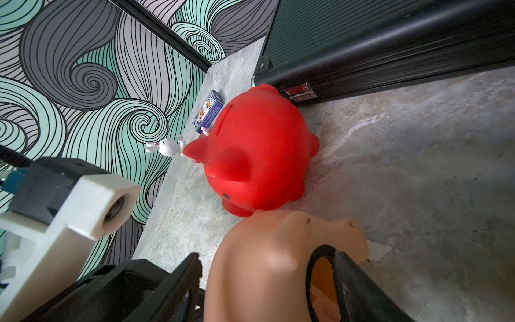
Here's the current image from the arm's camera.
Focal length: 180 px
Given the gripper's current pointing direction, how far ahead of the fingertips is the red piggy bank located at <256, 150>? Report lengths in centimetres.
Approximately 7.6 cm.
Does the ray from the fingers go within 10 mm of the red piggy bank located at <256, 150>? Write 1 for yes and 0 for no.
0
